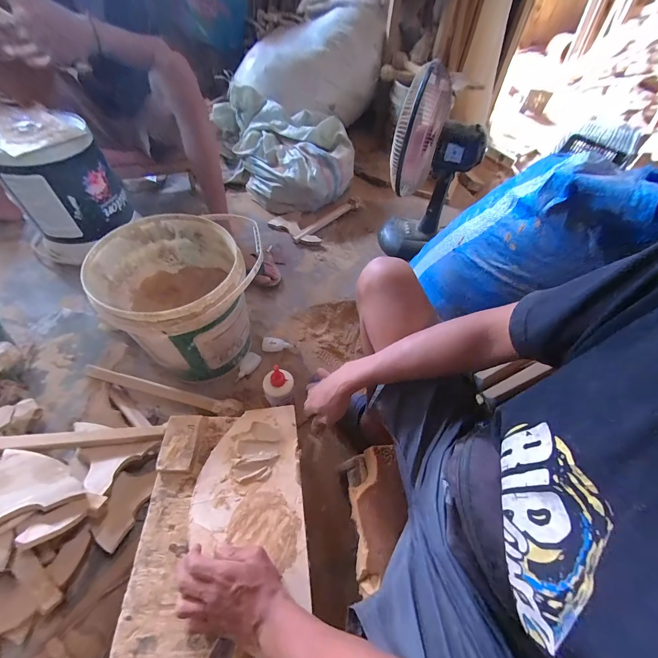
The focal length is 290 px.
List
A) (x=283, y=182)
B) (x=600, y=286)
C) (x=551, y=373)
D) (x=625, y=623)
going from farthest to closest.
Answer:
(x=283, y=182) > (x=551, y=373) > (x=600, y=286) > (x=625, y=623)

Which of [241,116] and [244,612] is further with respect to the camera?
[241,116]

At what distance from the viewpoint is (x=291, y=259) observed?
3.601ft

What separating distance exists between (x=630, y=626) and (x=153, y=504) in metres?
0.569

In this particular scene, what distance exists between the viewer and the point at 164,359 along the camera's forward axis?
717mm

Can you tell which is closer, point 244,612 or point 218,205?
point 244,612

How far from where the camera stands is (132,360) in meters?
0.832

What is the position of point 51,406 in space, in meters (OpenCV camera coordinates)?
(-0.704, 0.195, 0.748)

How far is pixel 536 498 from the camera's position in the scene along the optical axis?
0.910ft

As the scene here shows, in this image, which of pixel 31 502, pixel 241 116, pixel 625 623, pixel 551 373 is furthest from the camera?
pixel 241 116

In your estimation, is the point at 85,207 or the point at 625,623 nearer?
the point at 625,623

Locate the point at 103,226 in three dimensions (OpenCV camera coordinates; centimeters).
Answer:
(-71.7, -32.5, 93.9)

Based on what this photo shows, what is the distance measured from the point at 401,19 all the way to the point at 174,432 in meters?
1.682

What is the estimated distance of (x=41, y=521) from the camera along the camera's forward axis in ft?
1.584

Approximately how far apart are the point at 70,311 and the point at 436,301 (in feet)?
3.487

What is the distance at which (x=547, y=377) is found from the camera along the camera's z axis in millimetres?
308

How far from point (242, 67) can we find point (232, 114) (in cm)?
21.6

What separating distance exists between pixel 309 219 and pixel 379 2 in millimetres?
837

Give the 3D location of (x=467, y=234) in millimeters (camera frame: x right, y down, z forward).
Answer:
(299, -205, 637)

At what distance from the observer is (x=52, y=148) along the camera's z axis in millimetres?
749

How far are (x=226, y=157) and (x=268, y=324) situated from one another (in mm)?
966

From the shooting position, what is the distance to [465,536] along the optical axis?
36.2 centimetres

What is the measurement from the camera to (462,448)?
1.351 feet
